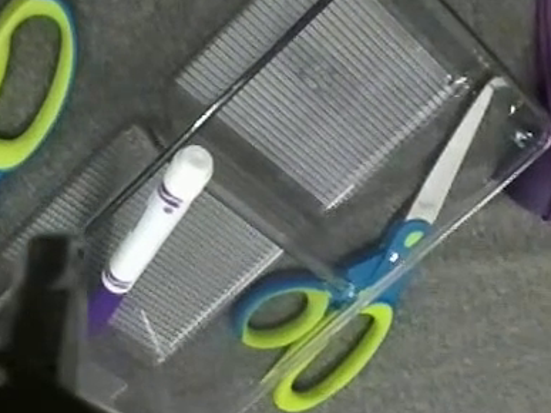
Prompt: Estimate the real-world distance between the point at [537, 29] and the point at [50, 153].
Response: approx 22.5 centimetres

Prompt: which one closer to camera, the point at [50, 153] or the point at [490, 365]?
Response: The point at [50, 153] is closer.

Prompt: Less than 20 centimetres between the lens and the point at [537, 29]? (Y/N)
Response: N.

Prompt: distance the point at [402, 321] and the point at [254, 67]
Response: I get 18.9 centimetres.

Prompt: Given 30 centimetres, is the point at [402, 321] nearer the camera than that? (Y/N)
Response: N.

